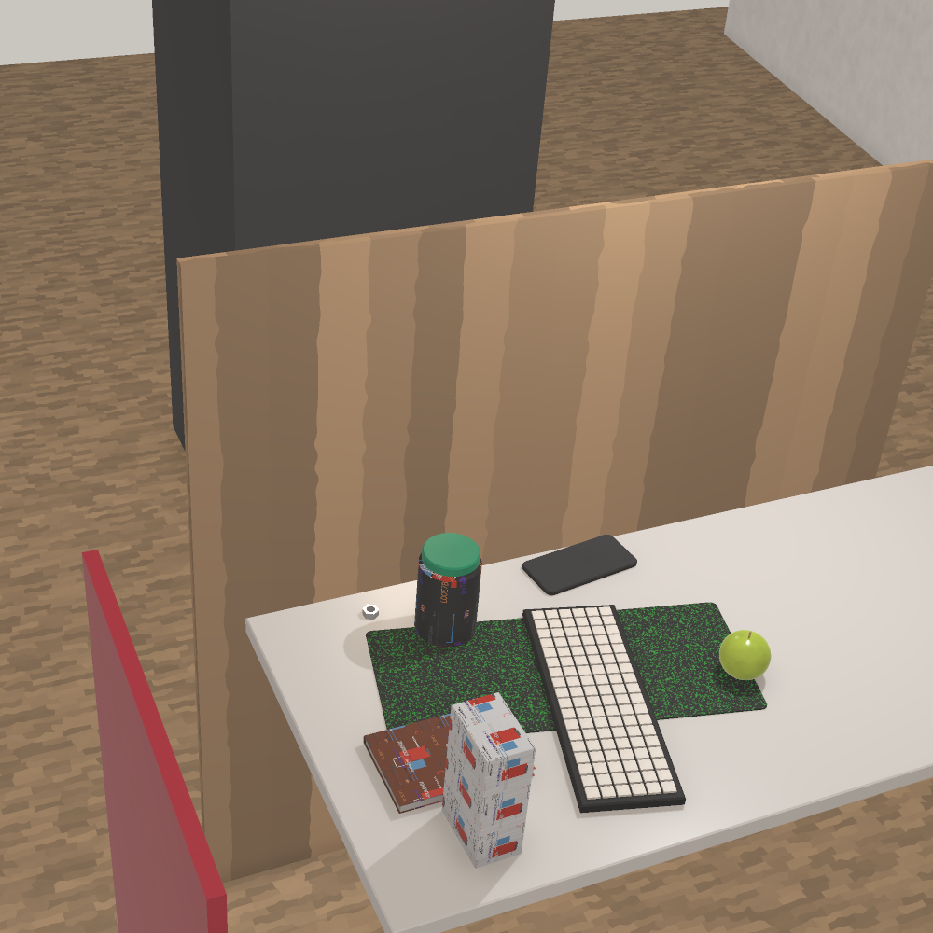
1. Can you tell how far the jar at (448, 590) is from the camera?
1.96 m
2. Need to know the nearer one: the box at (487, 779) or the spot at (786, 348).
the box at (487, 779)
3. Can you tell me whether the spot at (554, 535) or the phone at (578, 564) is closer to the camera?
the phone at (578, 564)
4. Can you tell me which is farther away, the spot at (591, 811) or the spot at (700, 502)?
the spot at (700, 502)
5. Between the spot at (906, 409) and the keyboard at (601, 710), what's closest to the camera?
the keyboard at (601, 710)
